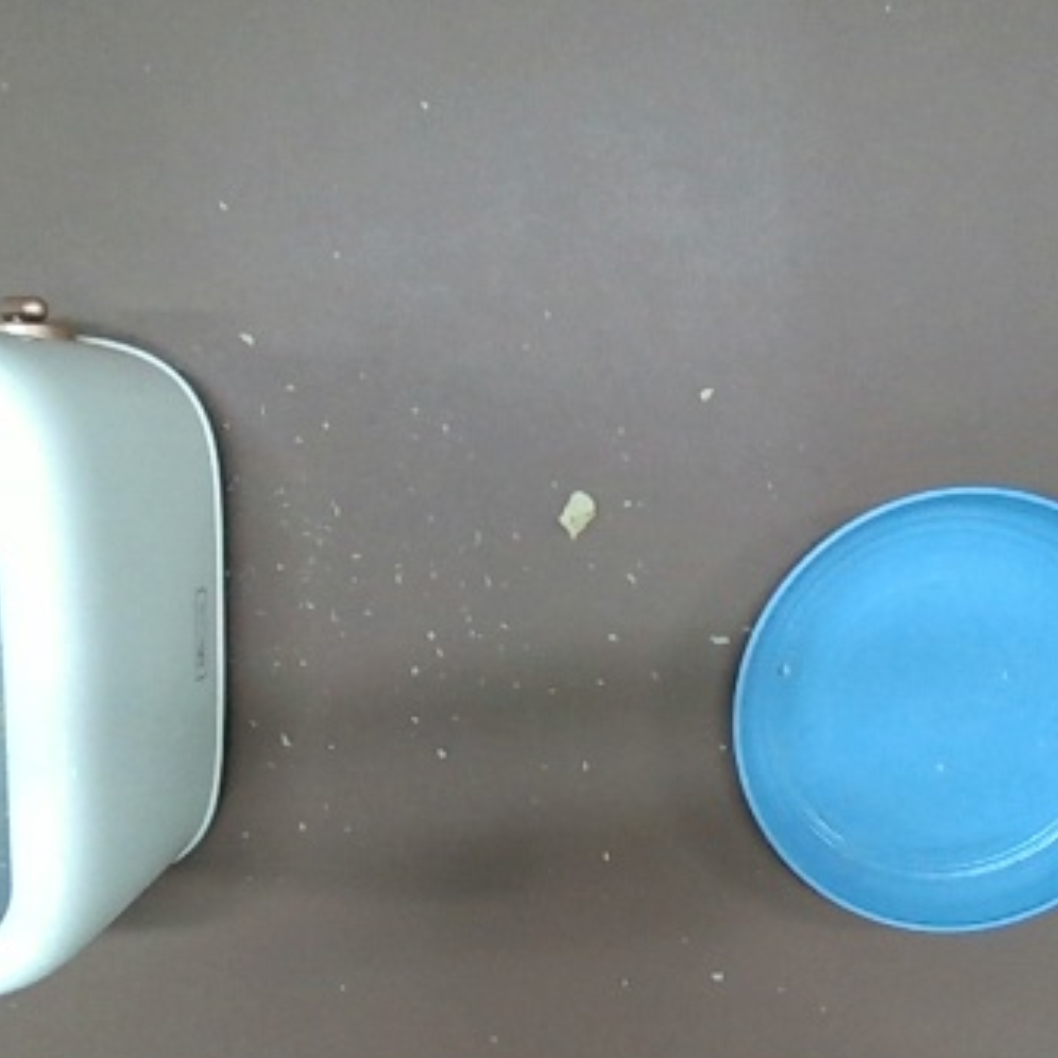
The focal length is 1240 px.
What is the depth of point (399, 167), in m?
0.511
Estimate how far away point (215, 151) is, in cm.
50.9
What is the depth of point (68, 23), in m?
0.499
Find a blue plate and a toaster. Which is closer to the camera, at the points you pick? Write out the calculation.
Blue plate: pixel (963, 673), depth ≈ 55.1 cm
Toaster: pixel (7, 482), depth ≈ 37.5 cm
Compare the depths: 37.5 < 55.1
Closer to the camera: toaster
